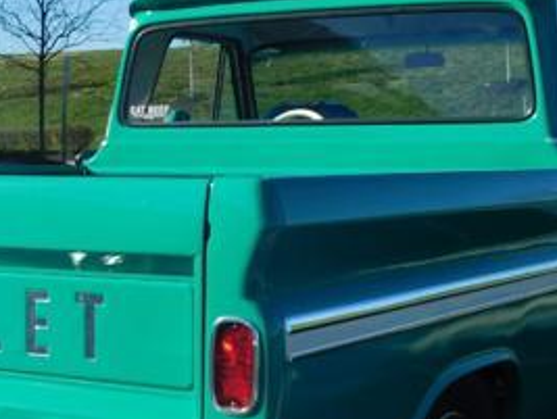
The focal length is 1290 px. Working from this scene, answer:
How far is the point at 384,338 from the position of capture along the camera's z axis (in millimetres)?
3119

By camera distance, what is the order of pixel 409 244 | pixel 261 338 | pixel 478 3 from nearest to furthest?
pixel 261 338
pixel 409 244
pixel 478 3

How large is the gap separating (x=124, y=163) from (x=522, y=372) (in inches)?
82.5

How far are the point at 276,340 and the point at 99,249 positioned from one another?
460 millimetres

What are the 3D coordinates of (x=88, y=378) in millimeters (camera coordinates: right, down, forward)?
(-438, 390, 2940)

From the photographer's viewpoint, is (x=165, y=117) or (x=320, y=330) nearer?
(x=320, y=330)

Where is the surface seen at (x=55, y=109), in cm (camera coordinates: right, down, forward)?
(-1020, -460, 5842)

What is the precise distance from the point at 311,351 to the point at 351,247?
0.30 metres

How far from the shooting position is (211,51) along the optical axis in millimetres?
5604

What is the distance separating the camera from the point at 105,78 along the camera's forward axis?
64.3 metres

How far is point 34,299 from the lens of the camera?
9.81 feet

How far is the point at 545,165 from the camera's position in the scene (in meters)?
4.60

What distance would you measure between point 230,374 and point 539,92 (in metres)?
2.33

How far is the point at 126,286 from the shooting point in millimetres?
2871

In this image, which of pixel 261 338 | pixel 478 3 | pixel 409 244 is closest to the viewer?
pixel 261 338

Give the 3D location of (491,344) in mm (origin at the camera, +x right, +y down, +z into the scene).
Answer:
(601, 386, 3716)

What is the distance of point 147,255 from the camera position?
2.82 m

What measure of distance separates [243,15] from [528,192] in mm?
1757

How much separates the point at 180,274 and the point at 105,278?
0.67ft

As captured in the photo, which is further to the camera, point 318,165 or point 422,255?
point 318,165

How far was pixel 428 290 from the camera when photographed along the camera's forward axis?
333 cm

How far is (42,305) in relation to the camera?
2.98 m
